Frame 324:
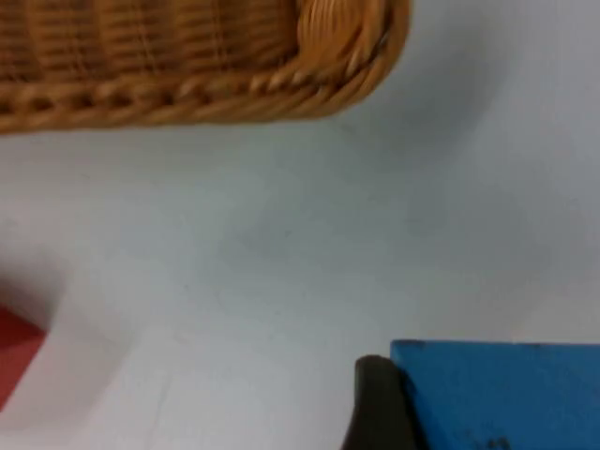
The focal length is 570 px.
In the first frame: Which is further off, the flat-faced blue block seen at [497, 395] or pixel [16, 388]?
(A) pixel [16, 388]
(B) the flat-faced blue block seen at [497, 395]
A
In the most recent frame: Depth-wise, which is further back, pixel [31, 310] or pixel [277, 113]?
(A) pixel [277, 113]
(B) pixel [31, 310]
B
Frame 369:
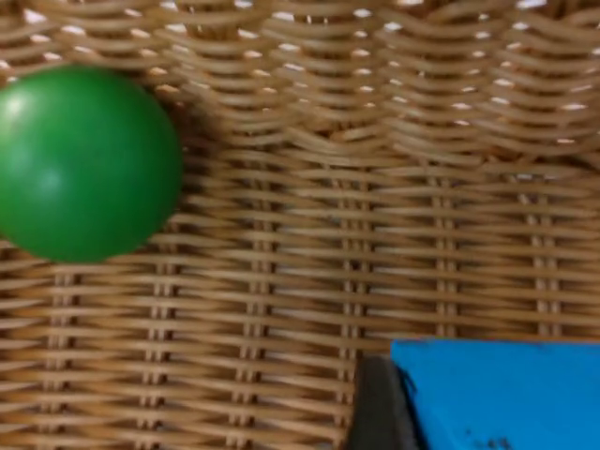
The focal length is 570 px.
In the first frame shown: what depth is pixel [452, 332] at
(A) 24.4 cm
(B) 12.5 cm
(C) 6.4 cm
A
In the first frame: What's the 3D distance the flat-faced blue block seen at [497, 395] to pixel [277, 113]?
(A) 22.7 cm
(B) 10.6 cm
B
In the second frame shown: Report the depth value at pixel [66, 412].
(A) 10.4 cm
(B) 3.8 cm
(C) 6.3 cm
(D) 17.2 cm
D
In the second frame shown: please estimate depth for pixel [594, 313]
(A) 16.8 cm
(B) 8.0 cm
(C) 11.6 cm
A
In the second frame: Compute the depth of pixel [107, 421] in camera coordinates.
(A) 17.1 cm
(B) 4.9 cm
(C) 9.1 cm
A
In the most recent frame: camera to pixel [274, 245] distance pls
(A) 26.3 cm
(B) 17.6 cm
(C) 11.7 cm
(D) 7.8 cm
B
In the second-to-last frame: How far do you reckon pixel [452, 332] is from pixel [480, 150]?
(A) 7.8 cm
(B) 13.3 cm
A
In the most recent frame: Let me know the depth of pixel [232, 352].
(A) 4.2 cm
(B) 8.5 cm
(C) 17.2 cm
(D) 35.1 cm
C
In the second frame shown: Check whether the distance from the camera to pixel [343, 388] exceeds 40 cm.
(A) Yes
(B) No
B
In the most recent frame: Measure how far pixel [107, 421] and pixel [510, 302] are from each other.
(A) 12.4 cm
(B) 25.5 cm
A
